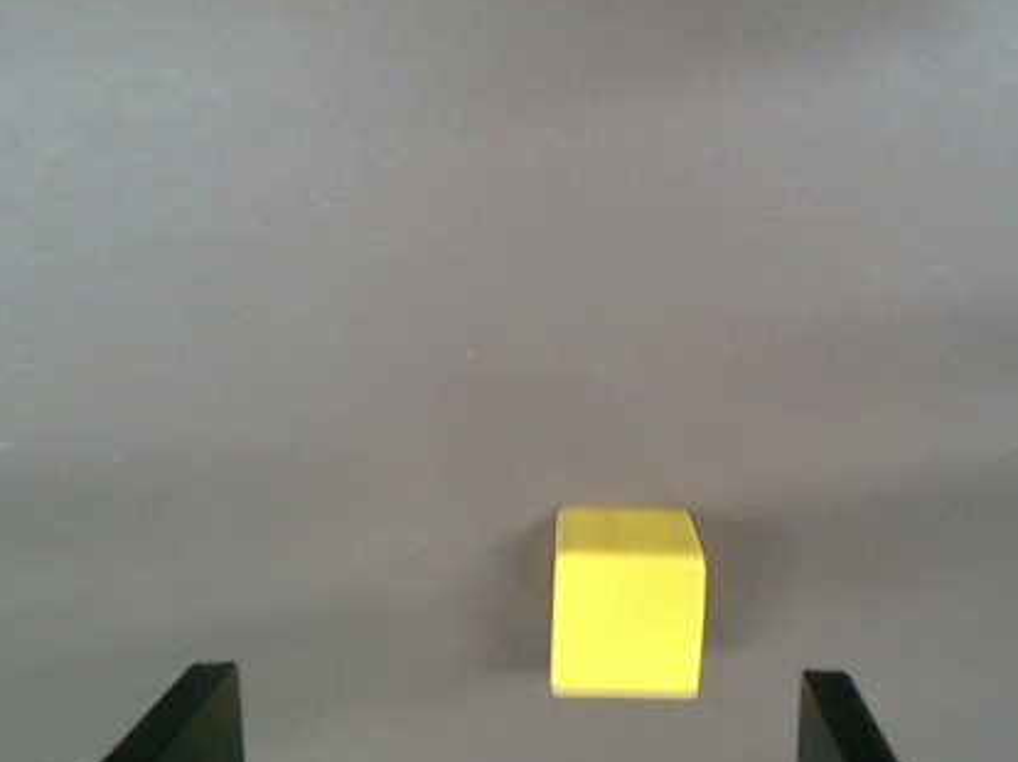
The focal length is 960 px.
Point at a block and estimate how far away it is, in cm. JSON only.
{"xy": [628, 603], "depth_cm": 31.0}
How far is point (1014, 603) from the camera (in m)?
0.361
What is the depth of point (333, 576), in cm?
35.6
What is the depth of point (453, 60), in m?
0.328
